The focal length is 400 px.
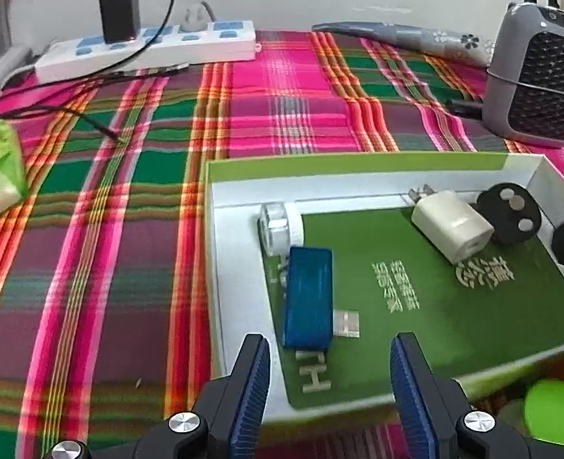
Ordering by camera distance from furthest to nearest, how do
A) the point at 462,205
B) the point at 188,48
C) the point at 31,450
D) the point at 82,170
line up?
the point at 188,48, the point at 82,170, the point at 462,205, the point at 31,450

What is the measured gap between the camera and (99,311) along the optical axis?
19.0 centimetres

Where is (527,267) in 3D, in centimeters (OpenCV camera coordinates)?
(15.1, 2.3, 21.7)

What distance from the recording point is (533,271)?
0.704 ft

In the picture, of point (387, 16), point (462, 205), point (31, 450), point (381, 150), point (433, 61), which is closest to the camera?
point (31, 450)

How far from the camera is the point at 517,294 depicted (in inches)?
7.98

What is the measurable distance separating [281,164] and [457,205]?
106mm

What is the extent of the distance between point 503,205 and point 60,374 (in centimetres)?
27.1

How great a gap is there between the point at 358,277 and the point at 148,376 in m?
0.117

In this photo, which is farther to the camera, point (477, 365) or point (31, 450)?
point (477, 365)

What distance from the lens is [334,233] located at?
23.0 centimetres

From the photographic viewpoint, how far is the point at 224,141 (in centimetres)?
29.3

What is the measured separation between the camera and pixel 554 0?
0.274m

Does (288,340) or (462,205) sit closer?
(288,340)

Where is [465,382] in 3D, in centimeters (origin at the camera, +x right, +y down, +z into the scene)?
(6.8, 5.8, 13.2)

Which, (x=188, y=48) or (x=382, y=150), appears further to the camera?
(x=188, y=48)

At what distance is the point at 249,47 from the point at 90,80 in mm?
172

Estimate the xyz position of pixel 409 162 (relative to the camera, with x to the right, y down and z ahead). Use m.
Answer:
(0.078, -0.042, 0.238)

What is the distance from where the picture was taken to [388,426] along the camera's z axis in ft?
0.505

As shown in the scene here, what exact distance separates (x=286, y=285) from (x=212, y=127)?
0.555ft

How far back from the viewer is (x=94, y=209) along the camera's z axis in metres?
0.239

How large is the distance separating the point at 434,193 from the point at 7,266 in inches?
10.89

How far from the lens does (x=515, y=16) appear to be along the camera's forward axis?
25.5 cm
